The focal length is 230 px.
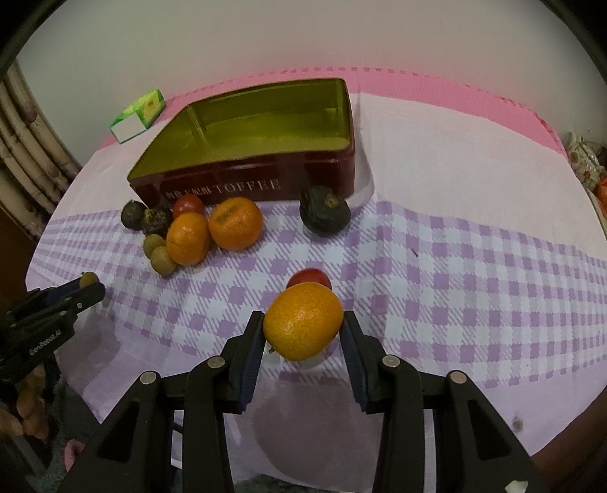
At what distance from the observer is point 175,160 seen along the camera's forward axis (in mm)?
275

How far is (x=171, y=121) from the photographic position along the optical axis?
0.247 meters

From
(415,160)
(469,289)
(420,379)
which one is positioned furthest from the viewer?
(415,160)

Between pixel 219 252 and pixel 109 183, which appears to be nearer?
pixel 219 252

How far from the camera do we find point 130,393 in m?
0.051

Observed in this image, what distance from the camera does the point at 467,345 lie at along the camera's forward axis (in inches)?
4.89

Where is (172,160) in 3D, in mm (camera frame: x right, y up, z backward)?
(-181, 136, -269)

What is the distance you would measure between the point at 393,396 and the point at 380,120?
0.301 meters

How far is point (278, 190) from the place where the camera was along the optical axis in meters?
0.193

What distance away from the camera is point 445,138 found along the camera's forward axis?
0.741 feet

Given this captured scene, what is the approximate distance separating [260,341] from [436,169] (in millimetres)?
229

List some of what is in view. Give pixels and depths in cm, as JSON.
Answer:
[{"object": "dark red toffee tin", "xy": [247, 186], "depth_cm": 19.2}]

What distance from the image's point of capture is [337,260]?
170 millimetres

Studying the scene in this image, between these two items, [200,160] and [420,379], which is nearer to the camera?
[420,379]

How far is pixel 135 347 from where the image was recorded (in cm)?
15.5

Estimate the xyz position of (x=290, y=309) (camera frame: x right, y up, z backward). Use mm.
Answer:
(-5, -23, -101)

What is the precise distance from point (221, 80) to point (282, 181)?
0.479 metres

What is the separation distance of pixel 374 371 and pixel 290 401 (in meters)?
0.083
